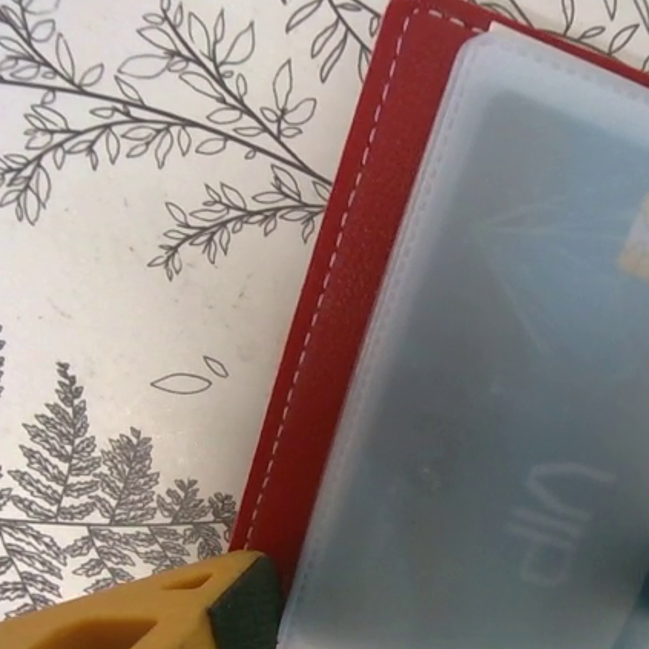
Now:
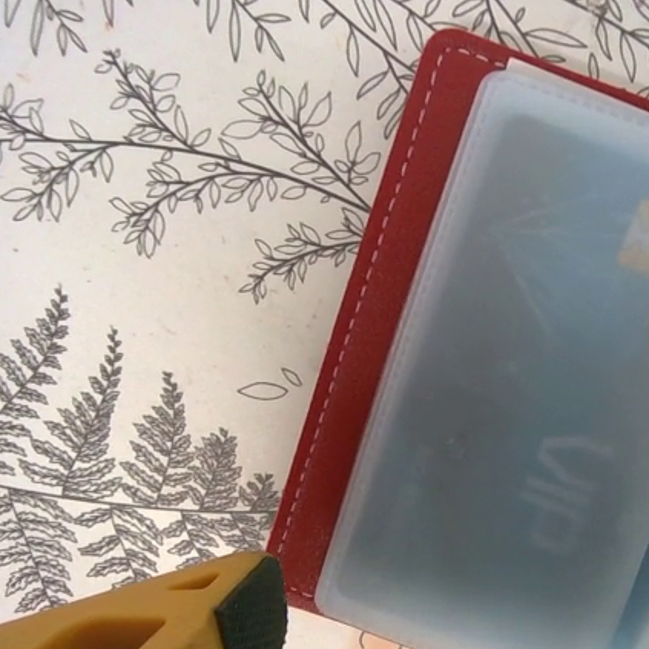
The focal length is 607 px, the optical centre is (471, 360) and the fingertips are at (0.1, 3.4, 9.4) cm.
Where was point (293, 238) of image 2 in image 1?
[213, 201]
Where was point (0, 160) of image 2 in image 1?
out of view
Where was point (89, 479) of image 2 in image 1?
out of view
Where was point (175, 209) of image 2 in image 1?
[63, 164]
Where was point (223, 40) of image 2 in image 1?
out of view
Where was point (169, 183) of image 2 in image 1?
[53, 132]
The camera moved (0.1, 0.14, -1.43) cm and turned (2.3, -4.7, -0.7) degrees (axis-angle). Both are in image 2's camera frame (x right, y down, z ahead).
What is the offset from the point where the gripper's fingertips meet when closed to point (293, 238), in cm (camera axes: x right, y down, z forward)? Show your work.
Match in image 1: (213, 201)
Lens distortion: small
Without the rotation = (213, 201) rotated by (-2.3, 4.7, 0.7) degrees = (274, 228)
Shift in x = 274 - 293 = -19 px
Pixels from centre = 274 - 471 = -197 px
Depth = (focal length * move right - pixels from centre * move ahead) / shift = (607 * 0.1 - (-197) * (-1.43)) / (-19) = (60.7 - 281.71) / (-19) = -221.01 / (-19) = 11.6 cm
Right of the camera = (x - centre x) * depth / focal length = (293 - 471) * 11.6 / 607 = -3.4 cm
Down from the camera = (y - centre y) * depth / focal length = (238 - 360) * 11.6 / 607 = -2.3 cm
Offset = (right, down, depth) - fingertips = (-3.4, -2.3, 11.6) - (0.1, 3.4, 9.4) = (-3.5, -5.7, 2.2) cm
Would closing now pinch that exact spot? no
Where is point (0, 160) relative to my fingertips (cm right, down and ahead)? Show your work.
Match in image 1: out of view, so can't triangulate
Depth by eye ~ 11.1 cm
Right of the camera = (x - centre x) * depth / focal length = (0 - 471) * 11.1 / 607 = -8.6 cm
Down from the camera = (y - centre y) * depth / focal length = (160 - 360) * 11.1 / 607 = -3.7 cm
Offset = (right, down, depth) - fingertips = (-8.6, -3.7, 11.1) - (0.1, 3.4, 9.4) = (-8.7, -7.1, 1.7) cm
Would closing now pinch that exact spot? no
